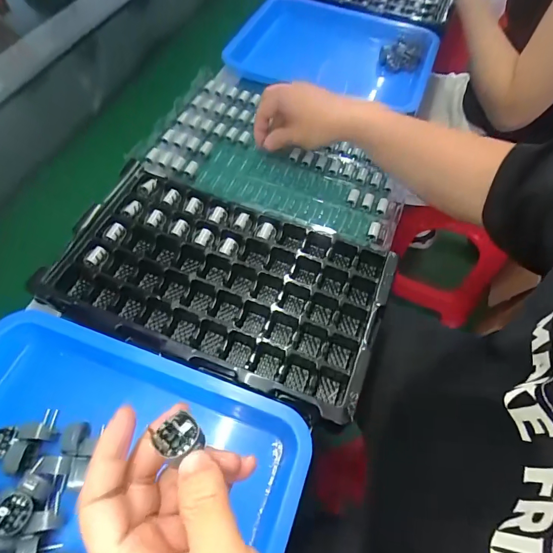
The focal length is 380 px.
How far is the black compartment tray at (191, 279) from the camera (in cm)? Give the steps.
Edges: (38, 269), (362, 385)
True size ≈ 39.2 cm
Size in the image = √((362 − 38)² + (385 − 269)²) = 344 px
Distance from the camera = focal length × true size / size in the image = 380 × 39.2 / 344 = 43.3 cm
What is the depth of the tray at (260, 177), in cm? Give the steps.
Edges: (168, 117), (400, 204)
True size ≈ 35.5 cm
Size in the image = √((400 − 168)² + (204 − 117)²) = 248 px
Distance from the camera = focal length × true size / size in the image = 380 × 35.5 / 248 = 54.4 cm
